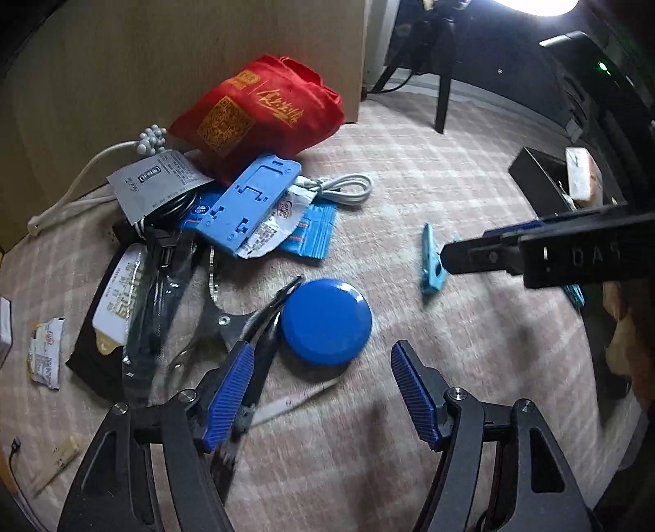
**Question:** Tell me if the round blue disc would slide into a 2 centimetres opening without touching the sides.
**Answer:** nope

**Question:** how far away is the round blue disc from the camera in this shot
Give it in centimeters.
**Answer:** 13 centimetres

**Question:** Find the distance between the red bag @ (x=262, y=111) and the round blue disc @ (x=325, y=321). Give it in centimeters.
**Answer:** 14 centimetres

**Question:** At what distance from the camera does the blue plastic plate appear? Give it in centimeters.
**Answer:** 15 centimetres

